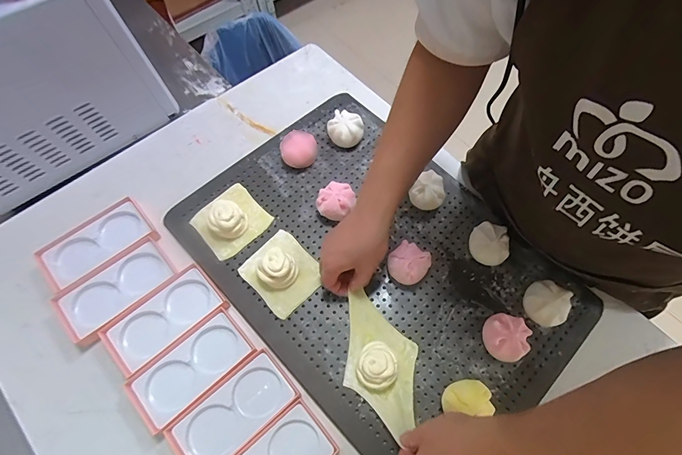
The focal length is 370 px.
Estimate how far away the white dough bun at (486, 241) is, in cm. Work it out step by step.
Opposite edges: (488, 221), (488, 266)
True size ~ 7.1 cm
Size in pixels = 266 - 221 = 45 px
Distance = focal length * true size / size in pixels = 370 * 7.1 / 45 = 58.4 cm
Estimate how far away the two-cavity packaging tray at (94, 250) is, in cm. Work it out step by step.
Opposite edges: (44, 273), (142, 211)
True size ~ 17.8 cm
Size in pixels = sqrt((142 - 44)**2 + (273 - 211)**2) = 116 px
Distance = focal length * true size / size in pixels = 370 * 17.8 / 116 = 56.8 cm
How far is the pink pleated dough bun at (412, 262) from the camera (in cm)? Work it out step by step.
Opposite edges: (390, 253), (426, 275)
True size ~ 6.3 cm
Size in pixels = sqrt((426 - 390)**2 + (275 - 253)**2) = 42 px
Distance = focal length * true size / size in pixels = 370 * 6.3 / 42 = 55.5 cm
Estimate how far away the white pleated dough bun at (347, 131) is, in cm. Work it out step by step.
Opposite edges: (345, 109), (345, 148)
True size ~ 7.0 cm
Size in pixels = 148 - 109 = 39 px
Distance = focal length * true size / size in pixels = 370 * 7.0 / 39 = 66.4 cm
